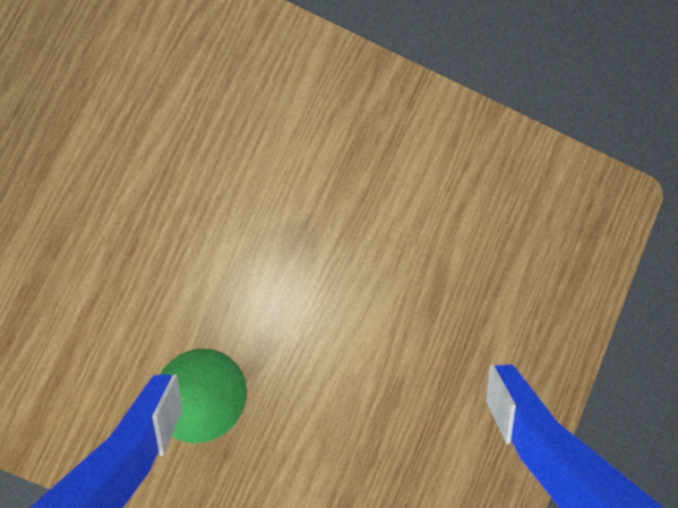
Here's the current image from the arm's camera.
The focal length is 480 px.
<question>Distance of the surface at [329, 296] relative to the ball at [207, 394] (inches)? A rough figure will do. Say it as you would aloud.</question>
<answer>Three inches</answer>
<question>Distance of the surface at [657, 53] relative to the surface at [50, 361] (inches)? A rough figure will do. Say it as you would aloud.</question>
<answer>Fifteen inches</answer>
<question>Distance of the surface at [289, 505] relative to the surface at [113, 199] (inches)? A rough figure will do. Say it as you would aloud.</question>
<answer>Seven inches</answer>
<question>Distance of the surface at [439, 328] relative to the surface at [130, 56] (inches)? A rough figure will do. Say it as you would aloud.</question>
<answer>Nine inches</answer>
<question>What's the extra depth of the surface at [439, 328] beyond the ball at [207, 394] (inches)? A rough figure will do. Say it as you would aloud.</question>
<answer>Two inches</answer>
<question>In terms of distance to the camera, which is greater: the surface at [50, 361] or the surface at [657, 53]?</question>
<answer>The surface at [657, 53]</answer>
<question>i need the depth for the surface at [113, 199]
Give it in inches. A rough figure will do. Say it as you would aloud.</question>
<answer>Ten inches</answer>
